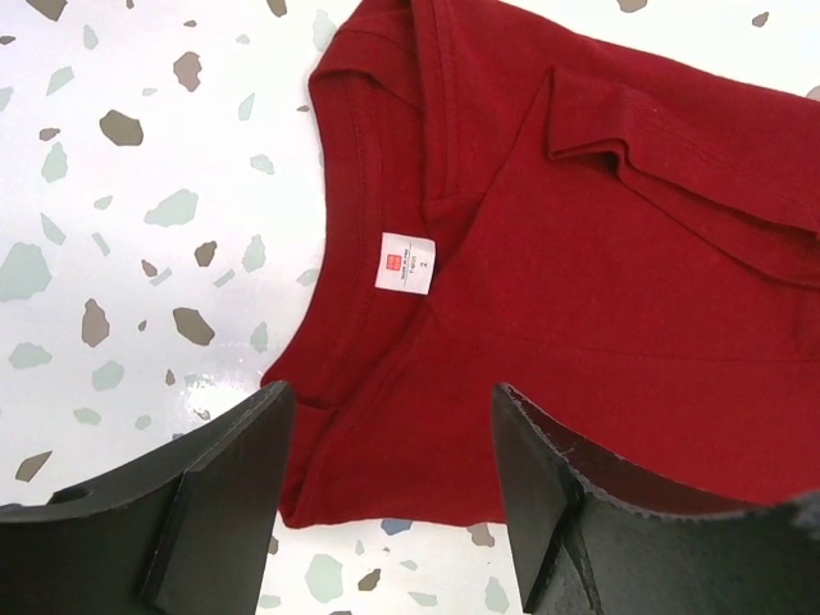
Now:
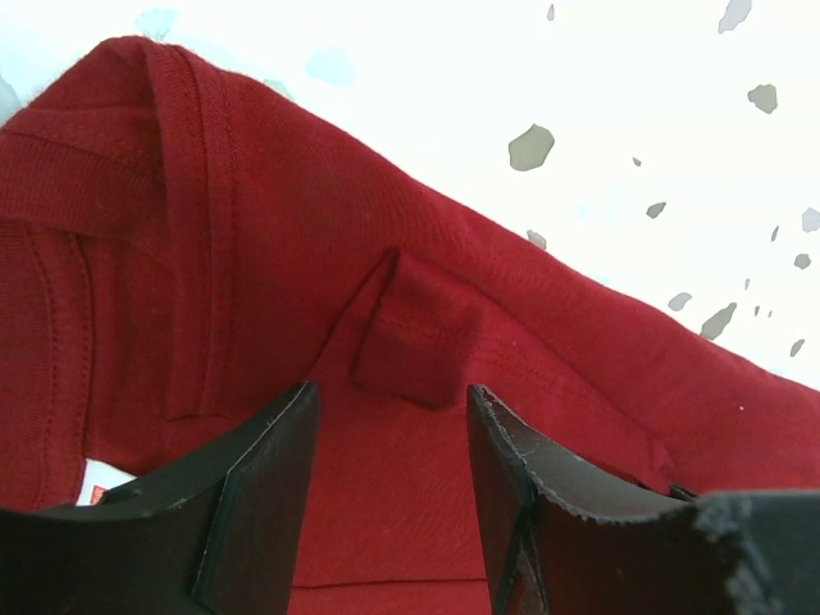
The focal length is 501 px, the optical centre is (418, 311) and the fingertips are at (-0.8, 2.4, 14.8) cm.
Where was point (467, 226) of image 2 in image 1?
[602, 46]
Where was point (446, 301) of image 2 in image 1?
[594, 90]
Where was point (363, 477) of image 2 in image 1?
[565, 243]
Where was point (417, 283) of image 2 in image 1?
[571, 84]
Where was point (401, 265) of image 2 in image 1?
[558, 75]
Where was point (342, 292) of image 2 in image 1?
[526, 100]
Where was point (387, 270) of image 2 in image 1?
[549, 80]
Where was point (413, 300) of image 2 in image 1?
[574, 95]
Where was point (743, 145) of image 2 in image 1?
out of view
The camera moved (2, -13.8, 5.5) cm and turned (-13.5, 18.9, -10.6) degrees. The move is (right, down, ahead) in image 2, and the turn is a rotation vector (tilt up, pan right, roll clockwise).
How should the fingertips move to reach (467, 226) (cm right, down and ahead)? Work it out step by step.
Match in image 1: (602, 46)
Lens distortion: small
With the camera's turn undone = (602, 46) rotated by (13.5, -18.9, 10.6) degrees = (503, -69)
Shift in y = -69 − 226 = -295 px
Pixels from centre = -69 − 311 = -380 px
Depth = (focal length × move down − pixels from centre × move ahead) / shift = (501 × (-13.8) − (-380) × 5.5) / (-295) = (-6913.8 − (-2090)) / (-295) = -4823.8 / (-295) = 16.4 cm
Right of the camera = (x − centre x) × depth / focal length = (467 − 418) × 16.4 / 501 = 1.6 cm
Down from the camera = (y − centre y) × depth / focal length = (226 − 311) × 16.4 / 501 = -2.8 cm
From the fingertips = (right, down, depth) − fingertips = (1.6, -2.8, 16.4) − (-0.8, 2.4, 14.8) = (2.4, -5.2, 1.6) cm
Would the fingertips close on that exact spot? no
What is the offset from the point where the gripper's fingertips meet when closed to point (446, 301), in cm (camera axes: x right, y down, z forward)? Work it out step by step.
Match in image 1: (594, 90)
Lens distortion: small
With the camera's turn undone = (594, 90) rotated by (13.5, -18.9, 10.6) degrees = (484, -21)
Shift in y = -21 − 301 = -322 px
Pixels from centre = -21 − 311 = -332 px
Depth = (focal length × move down − pixels from centre × move ahead) / shift = (501 × (-13.8) − (-332) × 5.5) / (-322) = (-6913.8 − (-1826)) / (-322) = -5087.8 / (-322) = 15.8 cm
Right of the camera = (x − centre x) × depth / focal length = (446 − 418) × 15.8 / 501 = 0.9 cm
Down from the camera = (y − centre y) × depth / focal length = (301 − 311) × 15.8 / 501 = -0.3 cm
From the fingertips = (right, down, depth) − fingertips = (0.9, -0.3, 15.8) − (-0.8, 2.4, 14.8) = (1.7, -2.7, 1.0) cm
Would the fingertips close on that exact spot? no
